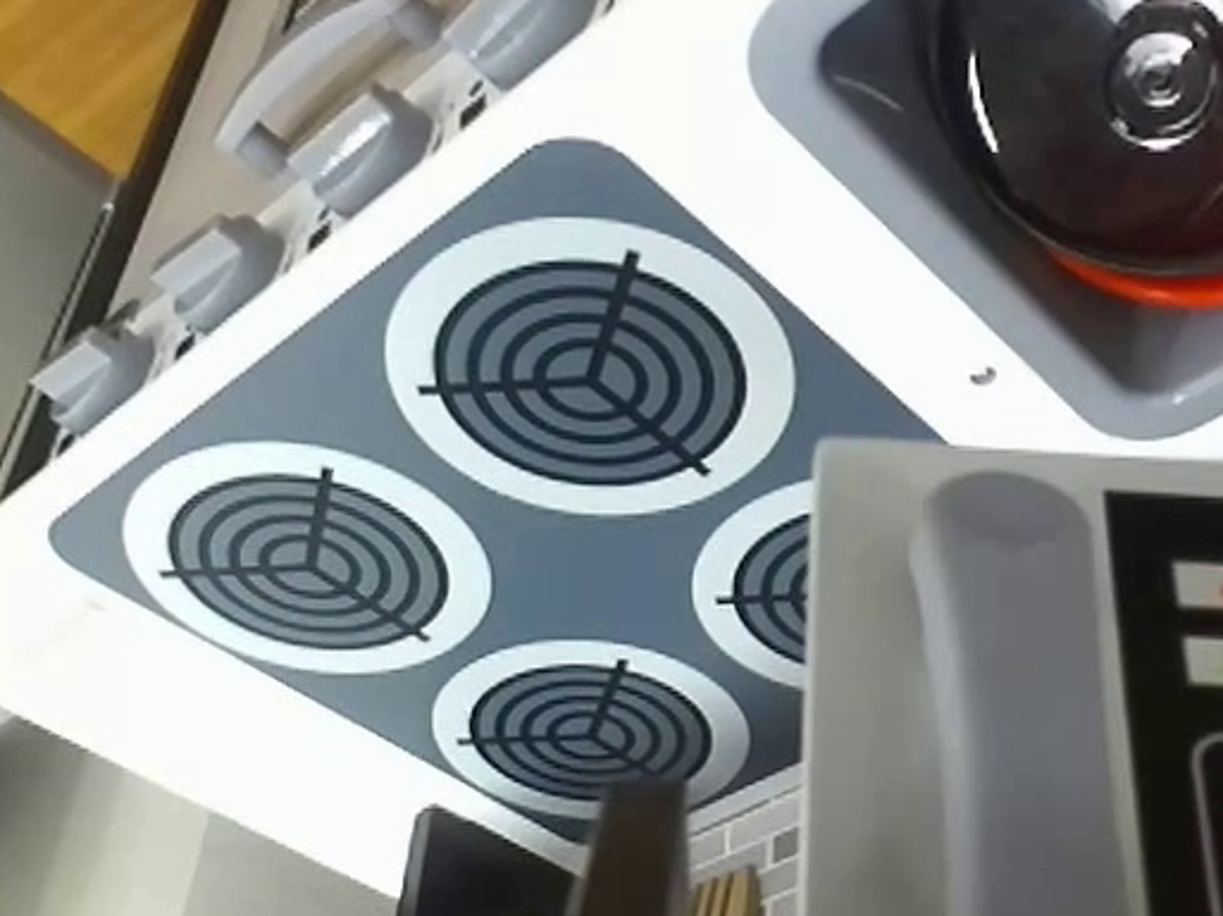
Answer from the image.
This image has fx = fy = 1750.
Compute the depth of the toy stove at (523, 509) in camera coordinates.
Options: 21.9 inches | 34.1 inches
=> 21.9 inches
